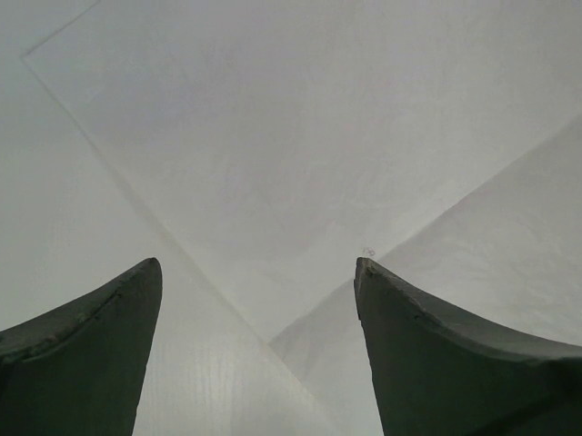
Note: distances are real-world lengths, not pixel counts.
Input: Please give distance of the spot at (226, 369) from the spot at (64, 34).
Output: 10.6 in
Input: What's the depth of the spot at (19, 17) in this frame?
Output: 10.0 in
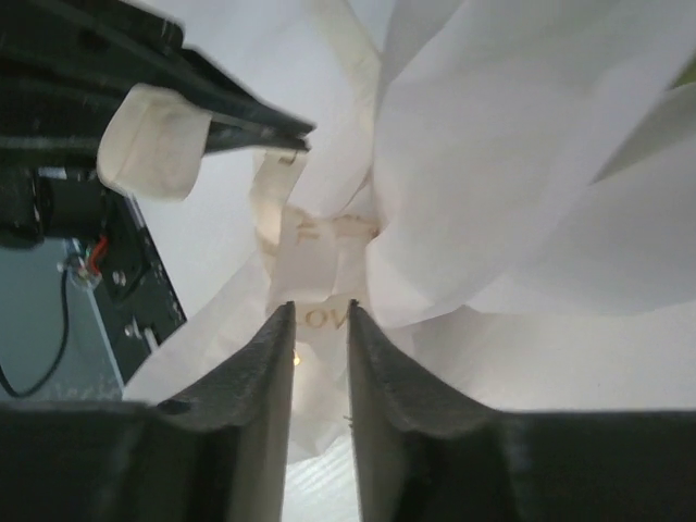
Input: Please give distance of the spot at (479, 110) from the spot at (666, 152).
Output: 4.1 in
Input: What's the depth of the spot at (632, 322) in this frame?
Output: 8.5 in
